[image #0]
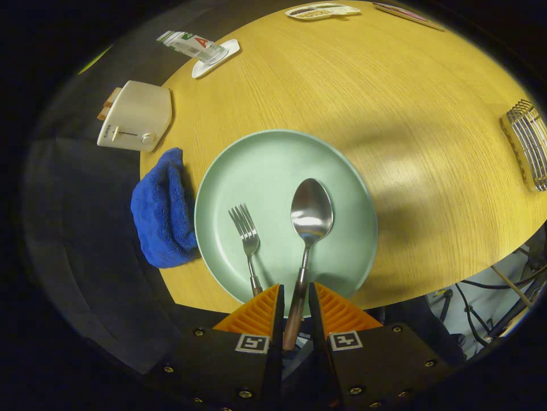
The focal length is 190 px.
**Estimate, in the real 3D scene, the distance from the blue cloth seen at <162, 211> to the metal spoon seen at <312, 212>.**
7.4 in

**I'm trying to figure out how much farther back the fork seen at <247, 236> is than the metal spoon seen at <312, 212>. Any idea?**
1.6 in

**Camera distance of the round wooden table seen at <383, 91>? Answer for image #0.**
5.3 in

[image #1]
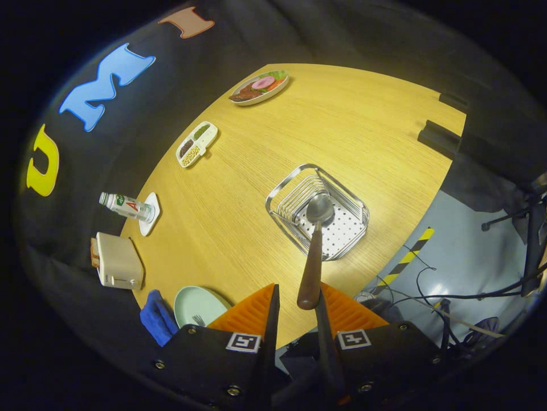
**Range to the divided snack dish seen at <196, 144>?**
20.9 in

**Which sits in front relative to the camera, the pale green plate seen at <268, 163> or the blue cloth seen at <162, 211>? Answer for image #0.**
The pale green plate

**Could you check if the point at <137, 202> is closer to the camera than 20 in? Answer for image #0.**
Yes

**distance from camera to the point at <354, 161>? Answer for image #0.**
6.0 in

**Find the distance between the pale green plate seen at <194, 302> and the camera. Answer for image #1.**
12.3 in

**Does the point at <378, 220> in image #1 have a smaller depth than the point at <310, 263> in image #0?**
No

